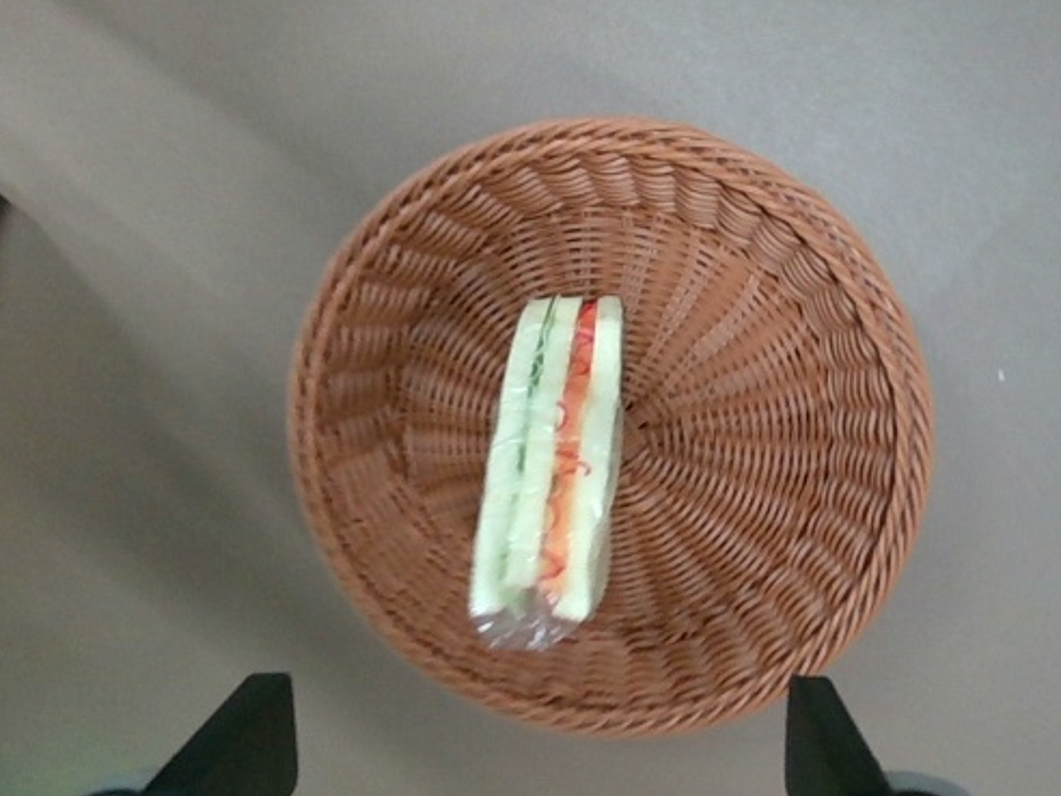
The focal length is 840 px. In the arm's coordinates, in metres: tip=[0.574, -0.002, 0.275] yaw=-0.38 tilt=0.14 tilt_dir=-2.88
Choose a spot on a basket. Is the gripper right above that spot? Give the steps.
Basket: pixel (773, 477)
Spot straight below the gripper: (639, 396)
Offset right in the picture ≈ 0.067 m
Offset up in the picture ≈ -0.040 m
Picture right, in the arm's axes = (cos(yaw), sin(yaw)) = (cos(-0.38), sin(-0.38)) = (0.929, -0.371)
Picture up, in the arm's axes = (-sin(yaw), cos(yaw)) = (0.371, 0.929)
Move = offset right * picture right + offset up * picture up = 0.067 * (0.929, -0.371) + (-0.040) * (0.371, 0.929) = (0.047, -0.062) m
Target = tip + move = (0.574, -0.002) + (0.047, -0.062) = (0.621, -0.064) m
Distance to move = sqrt(0.047^2 + (-0.062)^2) = 0.078 m
Lined up (within 0.02 m)? 0.078 >= 0.02, so no
